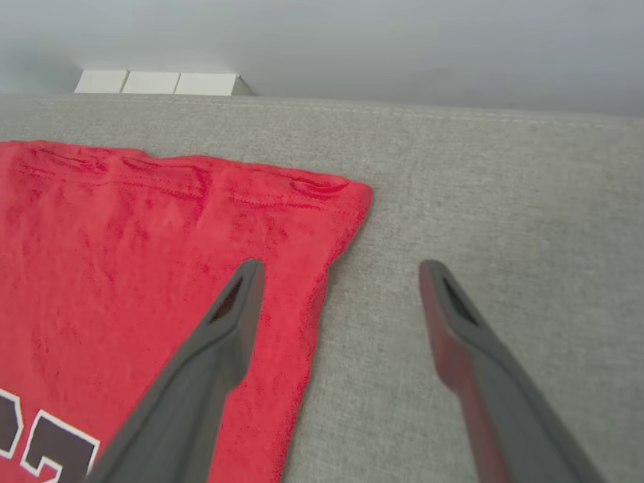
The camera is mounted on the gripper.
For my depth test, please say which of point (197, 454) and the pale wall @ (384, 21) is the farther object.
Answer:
pale wall @ (384, 21)
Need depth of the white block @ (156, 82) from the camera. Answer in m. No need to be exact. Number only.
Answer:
0.49
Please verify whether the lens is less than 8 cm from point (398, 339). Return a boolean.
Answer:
false
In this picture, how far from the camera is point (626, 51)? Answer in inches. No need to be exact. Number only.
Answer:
12
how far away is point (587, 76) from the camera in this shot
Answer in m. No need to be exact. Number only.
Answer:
0.34
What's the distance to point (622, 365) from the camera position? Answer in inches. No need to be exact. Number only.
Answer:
6
